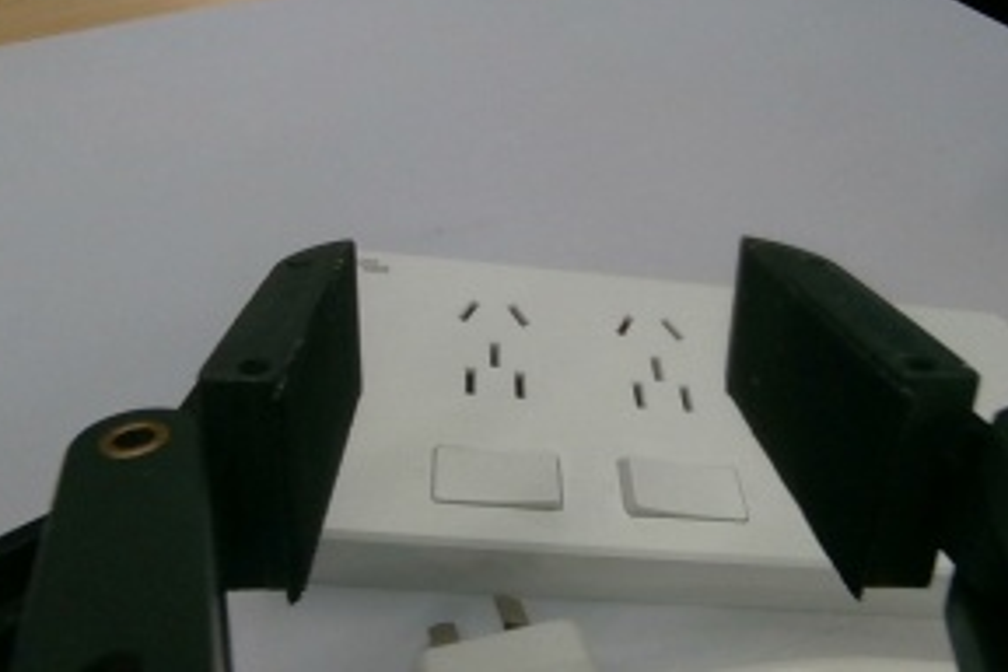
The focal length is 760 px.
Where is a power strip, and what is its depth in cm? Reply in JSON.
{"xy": [561, 474], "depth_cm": 17.6}
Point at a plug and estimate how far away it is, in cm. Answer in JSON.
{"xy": [554, 642], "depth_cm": 14.1}
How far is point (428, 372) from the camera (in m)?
0.192
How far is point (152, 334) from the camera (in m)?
0.219
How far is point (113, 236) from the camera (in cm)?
24.4
